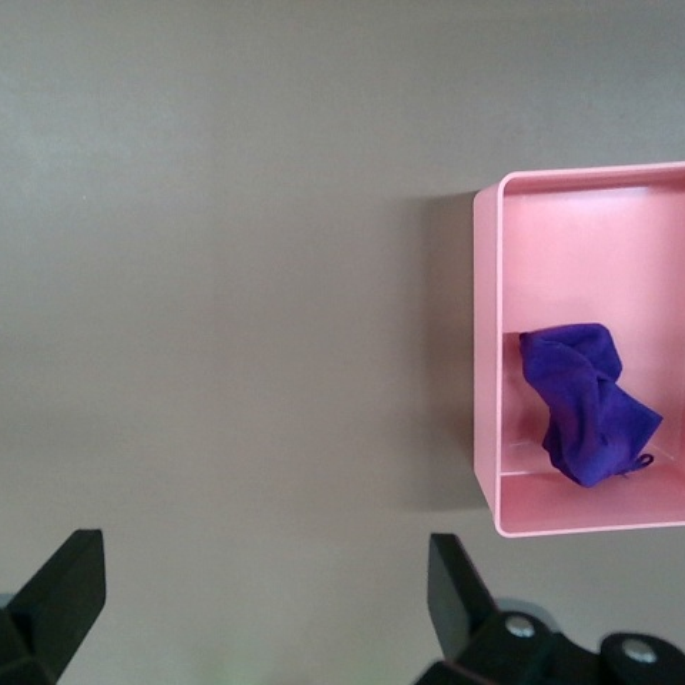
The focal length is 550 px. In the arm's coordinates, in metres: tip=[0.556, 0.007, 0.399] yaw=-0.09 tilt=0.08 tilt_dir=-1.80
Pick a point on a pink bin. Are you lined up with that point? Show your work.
Pink bin: at (483, 357)
Where the gripper would land: (298, 325)
Error right in the picture ≈ 0.176 m
Error up in the picture ≈ -0.025 m
Picture right, in the arm's axes = (cos(yaw), sin(yaw)) = (cos(-0.09), sin(-0.09)) = (0.996, -0.090)
Picture up, in the arm's axes = (-sin(yaw), cos(yaw)) = (0.090, 0.996)
Move = error right × picture right + error up × picture up = 0.176 × (0.996, -0.090) + (-0.025) × (0.090, 0.996) = (0.173, -0.041) m
Target = tip + move = (0.556, 0.007) + (0.173, -0.041) = (0.729, -0.034) m
Length of the move = √(0.173² + (-0.041)²) = 0.178 m
Lined up (within 0.02 m)? 0.178 ≥ 0.02, so no
